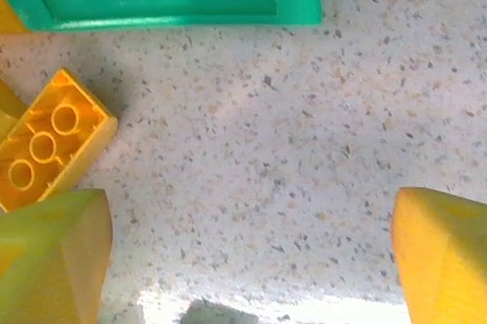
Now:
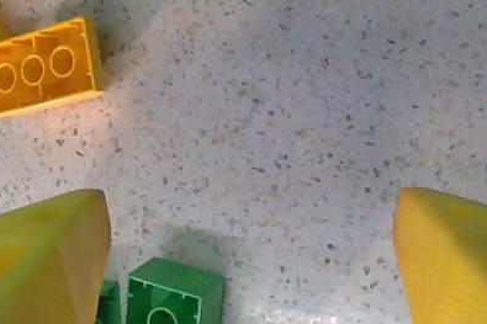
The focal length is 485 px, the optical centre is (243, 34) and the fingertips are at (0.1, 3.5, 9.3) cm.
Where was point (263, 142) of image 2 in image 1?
[283, 222]
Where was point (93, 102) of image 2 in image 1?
[108, 172]
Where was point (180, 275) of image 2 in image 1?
out of view
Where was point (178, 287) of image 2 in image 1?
out of view
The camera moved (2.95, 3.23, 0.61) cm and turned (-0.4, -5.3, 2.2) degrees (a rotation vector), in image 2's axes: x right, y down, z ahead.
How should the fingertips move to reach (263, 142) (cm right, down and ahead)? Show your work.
Match in image 1: (283, 222)
Lens distortion: small
Corrected for the turn = (283, 222) rotated by (0.4, 5.3, -2.2) degrees = (336, 218)
Shift in y = 218 − 142 = 76 px
Pixels from centre = 218 − 34 = 184 px
Depth = (focal length × move down − pixels from centre × move ahead) ÷ shift = (485 × 3.23 − 184 × 0.61) ÷ 76 = (1566.55 − 112.24) ÷ 76 = 1454.31 ÷ 76 = 19.1 cm
Right of the camera = (x − centre x) × depth ÷ focal length = (263 − 243) × 19.1 ÷ 485 = 0.8 cm
Down from the camera = (y − centre y) × depth ÷ focal length = (142 − 34) × 19.1 ÷ 485 = 4.3 cm
From the fingertips = (right, down, depth) − fingertips = (0.8, 4.3, 19.1) − (0.1, 3.5, 9.3) = (0.7, 0.8, 9.8) cm
Would the fingertips close on that exact spot? no
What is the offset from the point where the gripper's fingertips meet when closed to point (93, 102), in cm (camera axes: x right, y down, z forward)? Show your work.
Match in image 1: (108, 172)
Lens distortion: small
Corrected for the turn = (108, 172) rotated by (0.4, 5.3, -2.2) degrees = (161, 170)
Shift in x = 161 − 93 = 68 px
Pixels from centre = 161 − 243 = -82 px
Depth = (focal length × move right − pixels from centre × move ahead) ÷ shift = (485 × 2.95 − (-82) × 0.61) ÷ 68 = (1430.75 − (-50.02)) ÷ 68 = 1480.77 ÷ 68 = 21.8 cm
Right of the camera = (x − centre x) × depth ÷ focal length = (93 − 243) × 21.8 ÷ 485 = -6.7 cm
Down from the camera = (y − centre y) × depth ÷ focal length = (102 − 34) × 21.8 ÷ 485 = 3.1 cm
From the fingertips = (right, down, depth) − fingertips = (-6.7, 3.1, 21.8) − (0.1, 3.5, 9.3) = (-6.8, -0.4, 12.5) cm
Would the fingertips close on that exact spot? no
